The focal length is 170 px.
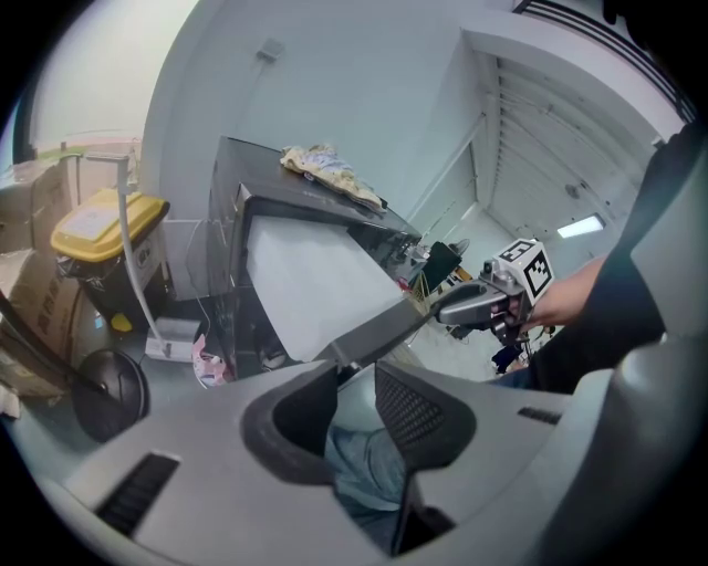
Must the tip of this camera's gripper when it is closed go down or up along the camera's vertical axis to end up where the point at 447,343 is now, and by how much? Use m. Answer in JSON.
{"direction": "down", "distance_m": 0.939}

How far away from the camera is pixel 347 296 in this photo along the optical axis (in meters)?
0.176

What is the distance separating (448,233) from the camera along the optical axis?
15.748 feet

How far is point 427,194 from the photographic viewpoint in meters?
1.804

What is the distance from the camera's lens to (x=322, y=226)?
247mm

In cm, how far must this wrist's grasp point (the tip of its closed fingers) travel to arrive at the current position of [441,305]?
19.1

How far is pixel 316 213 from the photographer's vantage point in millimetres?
216

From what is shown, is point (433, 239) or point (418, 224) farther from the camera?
point (433, 239)

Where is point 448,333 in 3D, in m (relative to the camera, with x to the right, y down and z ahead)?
(1.631, 0.893, 2.620)

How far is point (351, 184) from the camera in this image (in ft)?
1.119

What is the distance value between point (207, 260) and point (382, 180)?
1.336m

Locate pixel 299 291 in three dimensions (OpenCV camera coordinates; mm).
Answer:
(-52, 8, 151)

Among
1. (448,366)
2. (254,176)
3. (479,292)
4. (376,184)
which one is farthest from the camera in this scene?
(448,366)

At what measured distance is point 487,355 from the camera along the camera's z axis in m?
2.843

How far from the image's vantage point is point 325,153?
385 mm

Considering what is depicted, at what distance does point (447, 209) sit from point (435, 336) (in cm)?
273.8

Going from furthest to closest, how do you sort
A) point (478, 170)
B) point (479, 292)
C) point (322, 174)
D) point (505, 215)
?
1. point (505, 215)
2. point (478, 170)
3. point (322, 174)
4. point (479, 292)

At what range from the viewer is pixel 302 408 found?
74 mm

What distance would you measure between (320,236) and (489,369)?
4.022 meters

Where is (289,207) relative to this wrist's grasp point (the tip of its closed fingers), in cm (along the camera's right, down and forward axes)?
(-8.8, -14.5, 7.5)

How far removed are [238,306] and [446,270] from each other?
9.531 feet

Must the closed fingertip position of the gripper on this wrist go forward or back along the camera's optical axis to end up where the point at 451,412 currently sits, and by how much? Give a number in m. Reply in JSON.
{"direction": "back", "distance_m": 0.053}

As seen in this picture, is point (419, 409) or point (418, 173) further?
point (418, 173)

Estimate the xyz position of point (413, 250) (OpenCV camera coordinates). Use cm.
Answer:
(20.9, -11.6, 57.6)

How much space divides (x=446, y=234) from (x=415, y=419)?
18.783 feet

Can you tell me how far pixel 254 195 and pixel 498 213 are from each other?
608.0cm

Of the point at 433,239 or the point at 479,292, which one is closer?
the point at 479,292
